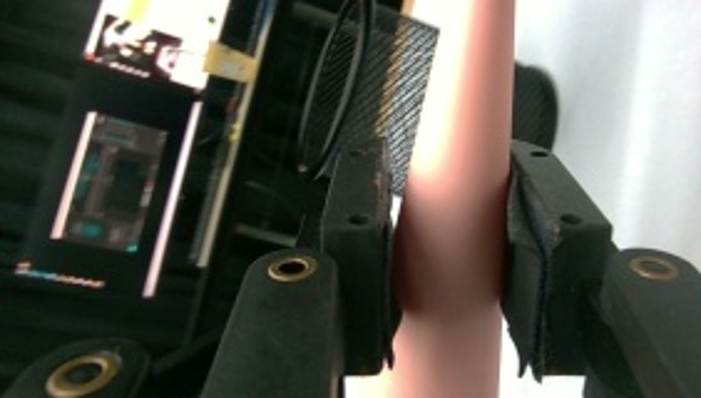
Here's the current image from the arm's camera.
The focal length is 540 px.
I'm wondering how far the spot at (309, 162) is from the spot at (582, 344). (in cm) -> 19.9cm.
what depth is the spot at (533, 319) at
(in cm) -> 8.1cm.
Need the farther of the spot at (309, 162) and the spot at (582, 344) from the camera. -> The spot at (309, 162).
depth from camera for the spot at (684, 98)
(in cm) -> 17.4cm.
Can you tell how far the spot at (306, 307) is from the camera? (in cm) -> 6.8cm.
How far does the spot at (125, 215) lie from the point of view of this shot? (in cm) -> 164.3cm.
